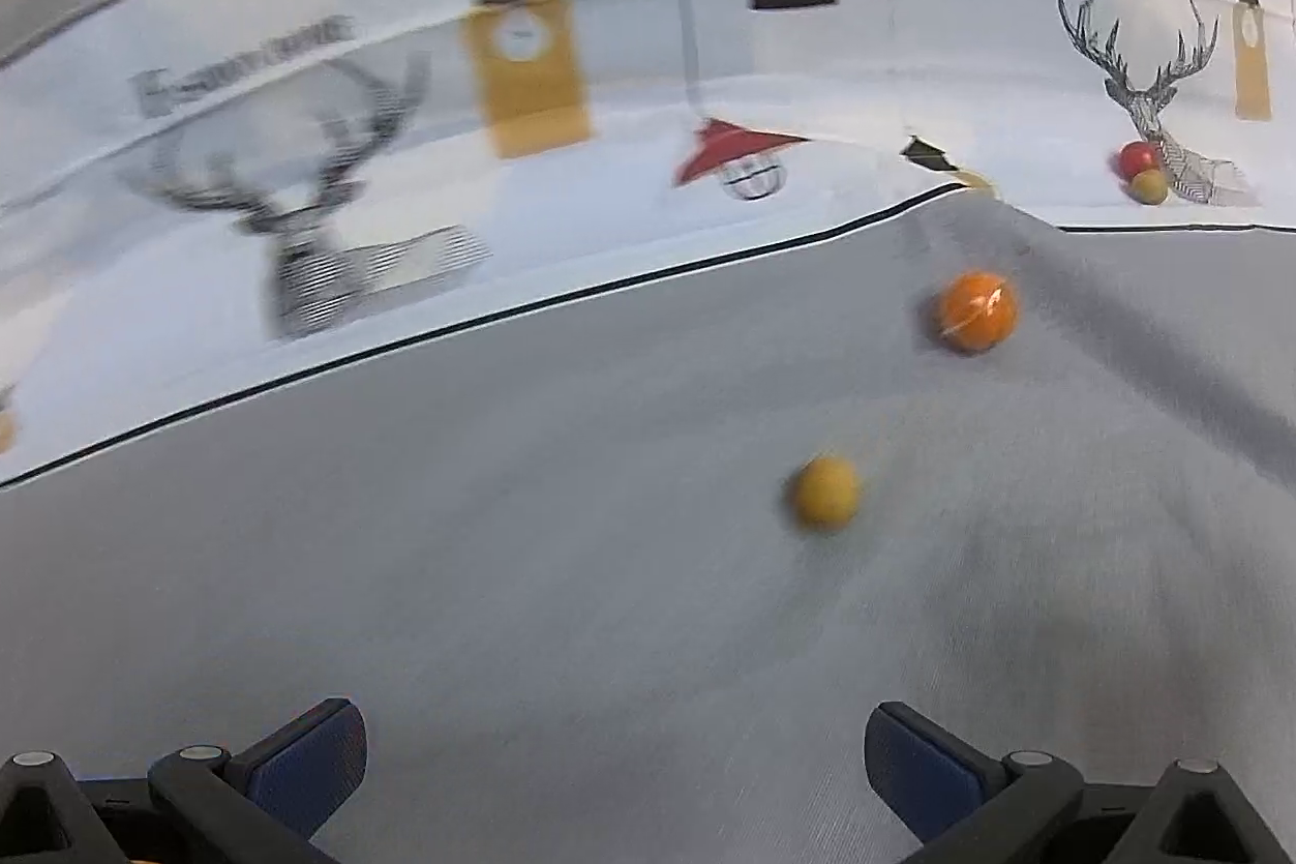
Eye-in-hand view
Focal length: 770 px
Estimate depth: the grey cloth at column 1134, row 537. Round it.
Roughly 28 centimetres
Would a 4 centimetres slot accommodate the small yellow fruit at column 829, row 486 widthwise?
Yes
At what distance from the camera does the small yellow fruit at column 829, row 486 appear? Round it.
Roughly 28 centimetres
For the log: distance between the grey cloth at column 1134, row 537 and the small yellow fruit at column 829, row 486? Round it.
Roughly 14 centimetres
